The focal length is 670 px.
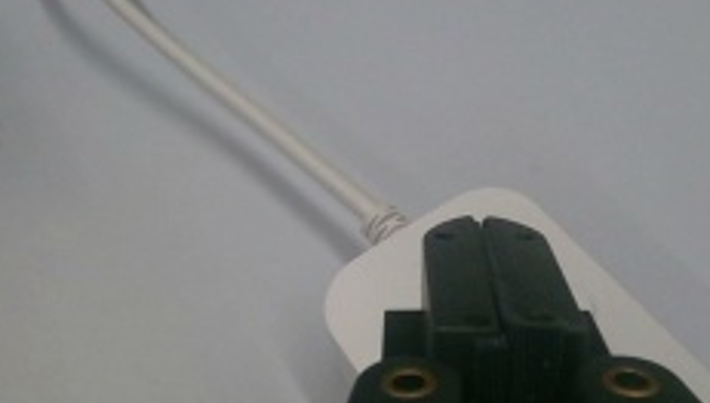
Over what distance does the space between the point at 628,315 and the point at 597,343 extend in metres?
0.087

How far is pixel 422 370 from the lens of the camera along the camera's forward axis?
7.2cm

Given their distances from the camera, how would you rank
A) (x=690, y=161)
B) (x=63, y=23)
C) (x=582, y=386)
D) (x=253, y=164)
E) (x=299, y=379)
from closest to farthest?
(x=582, y=386)
(x=299, y=379)
(x=690, y=161)
(x=253, y=164)
(x=63, y=23)

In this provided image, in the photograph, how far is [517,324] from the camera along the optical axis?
74mm

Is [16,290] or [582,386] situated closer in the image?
[582,386]

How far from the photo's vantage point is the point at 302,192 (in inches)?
9.32

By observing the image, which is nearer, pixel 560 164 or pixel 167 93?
pixel 560 164

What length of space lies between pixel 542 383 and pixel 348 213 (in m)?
0.156

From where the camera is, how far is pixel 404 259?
6.98 inches

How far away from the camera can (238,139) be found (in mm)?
256

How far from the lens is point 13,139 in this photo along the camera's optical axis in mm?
271

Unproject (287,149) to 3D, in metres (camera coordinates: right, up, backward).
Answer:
(-0.022, 0.017, -0.223)

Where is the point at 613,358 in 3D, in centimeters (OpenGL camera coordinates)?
(2.9, -1.8, -7.3)

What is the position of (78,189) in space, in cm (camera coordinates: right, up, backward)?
(-10.0, 0.4, -25.2)

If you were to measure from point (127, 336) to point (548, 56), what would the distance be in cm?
18.4

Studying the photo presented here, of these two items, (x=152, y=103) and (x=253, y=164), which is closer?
(x=253, y=164)

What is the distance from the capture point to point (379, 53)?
10.80 inches

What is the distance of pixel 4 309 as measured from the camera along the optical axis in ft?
0.735

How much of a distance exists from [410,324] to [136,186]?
0.607ft

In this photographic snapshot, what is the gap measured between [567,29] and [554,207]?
0.090 meters

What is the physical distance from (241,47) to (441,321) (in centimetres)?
23.2

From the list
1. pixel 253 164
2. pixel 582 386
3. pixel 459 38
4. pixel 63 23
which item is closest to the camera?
pixel 582 386

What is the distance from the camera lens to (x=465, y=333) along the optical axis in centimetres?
7.5
